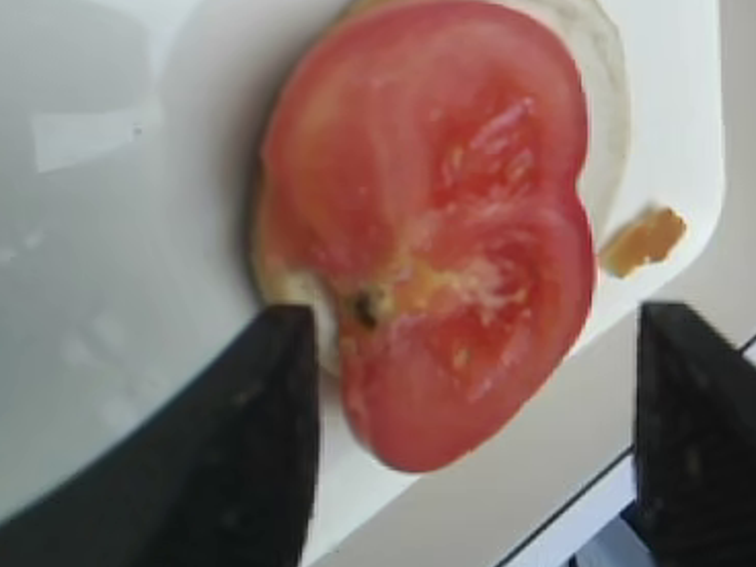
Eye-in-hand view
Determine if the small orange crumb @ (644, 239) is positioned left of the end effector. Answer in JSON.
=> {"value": false}
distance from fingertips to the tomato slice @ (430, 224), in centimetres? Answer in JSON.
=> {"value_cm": 4.4}
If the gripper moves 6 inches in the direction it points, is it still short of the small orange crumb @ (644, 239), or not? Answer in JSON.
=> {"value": false}
